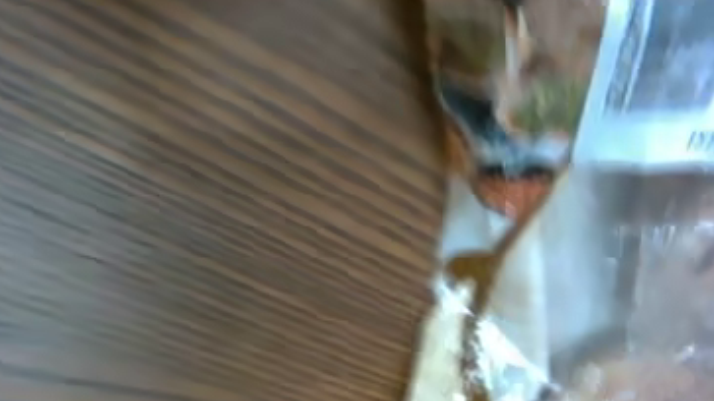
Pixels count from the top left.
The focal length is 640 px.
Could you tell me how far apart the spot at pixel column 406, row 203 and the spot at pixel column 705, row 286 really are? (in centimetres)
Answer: about 8.4 cm
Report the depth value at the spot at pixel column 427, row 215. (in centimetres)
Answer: about 14.4 cm
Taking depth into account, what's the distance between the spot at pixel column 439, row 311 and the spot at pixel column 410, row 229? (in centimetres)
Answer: about 2.7 cm
